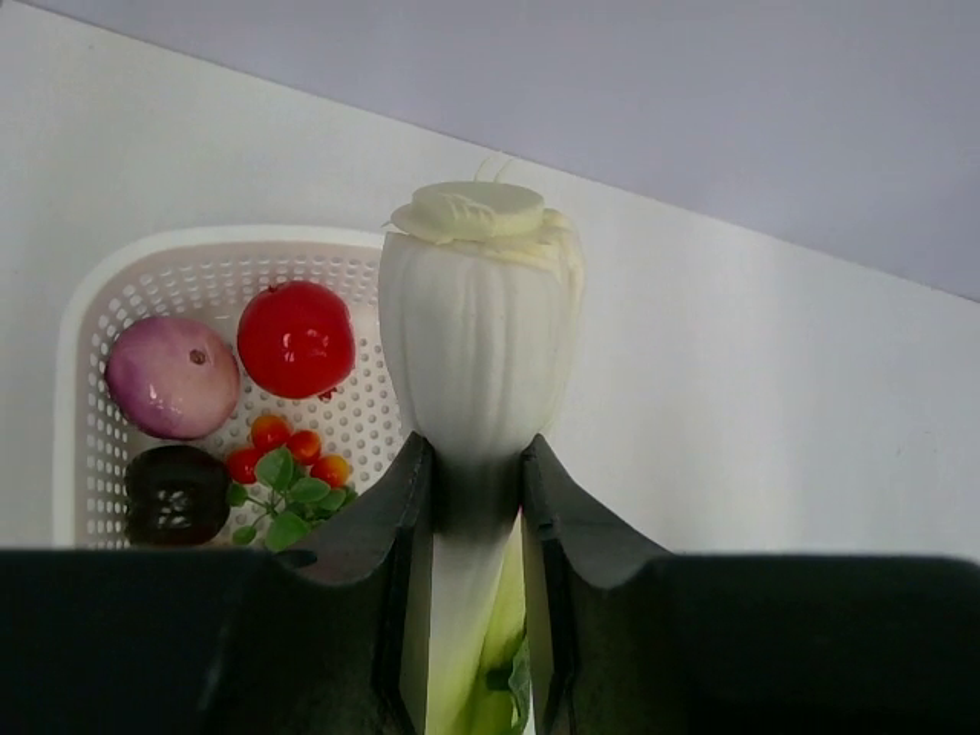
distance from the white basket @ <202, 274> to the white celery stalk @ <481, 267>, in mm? 316 mm
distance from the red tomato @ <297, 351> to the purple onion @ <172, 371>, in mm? 72 mm
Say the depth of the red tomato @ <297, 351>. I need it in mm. 377 mm
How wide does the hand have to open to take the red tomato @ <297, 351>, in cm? 7.2 cm
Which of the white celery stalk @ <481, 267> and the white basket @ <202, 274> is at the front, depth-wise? the white celery stalk
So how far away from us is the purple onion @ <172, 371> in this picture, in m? 0.346 m
